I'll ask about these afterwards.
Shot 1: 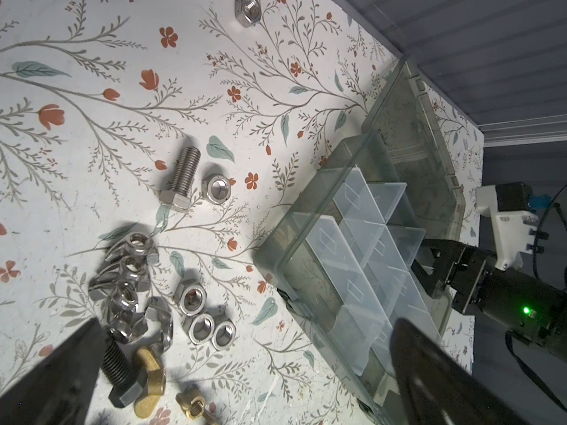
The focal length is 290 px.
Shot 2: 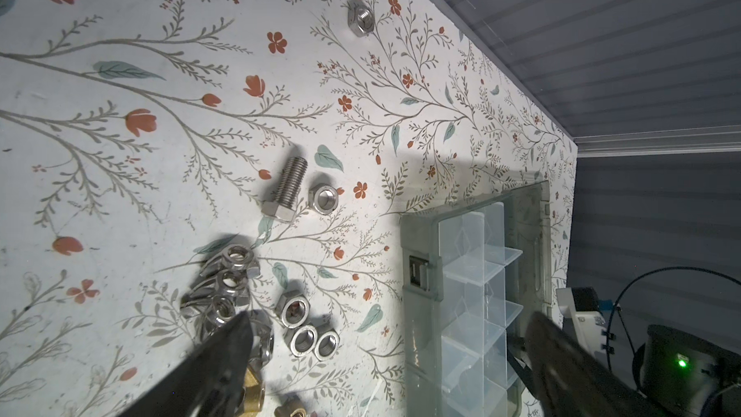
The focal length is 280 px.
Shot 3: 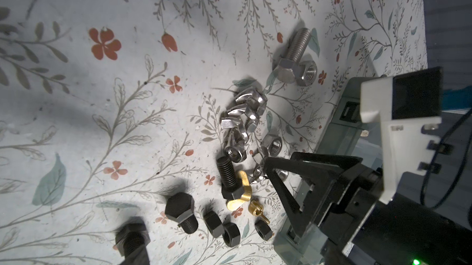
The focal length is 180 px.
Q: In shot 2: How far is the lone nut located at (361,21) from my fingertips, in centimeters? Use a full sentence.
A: The distance from the fingertips to the lone nut located at (361,21) is 26.1 centimeters.
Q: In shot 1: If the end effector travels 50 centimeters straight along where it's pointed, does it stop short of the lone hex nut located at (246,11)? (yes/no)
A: No.
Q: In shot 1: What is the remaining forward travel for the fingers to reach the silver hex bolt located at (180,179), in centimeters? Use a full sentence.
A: Projected onto the approach axis, the distance from the fingertips to the silver hex bolt located at (180,179) comes to 14.4 centimeters.
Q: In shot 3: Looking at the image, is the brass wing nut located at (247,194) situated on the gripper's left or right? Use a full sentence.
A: For alignment with the brass wing nut located at (247,194), the direction of travel is right.
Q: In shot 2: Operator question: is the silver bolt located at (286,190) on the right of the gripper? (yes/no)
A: No.
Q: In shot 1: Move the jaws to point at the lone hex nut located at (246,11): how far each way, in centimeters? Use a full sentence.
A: The end effector points straight at the lone hex nut located at (246,11) after shifting 0.3 centimeters right and 9.1 centimeters up.
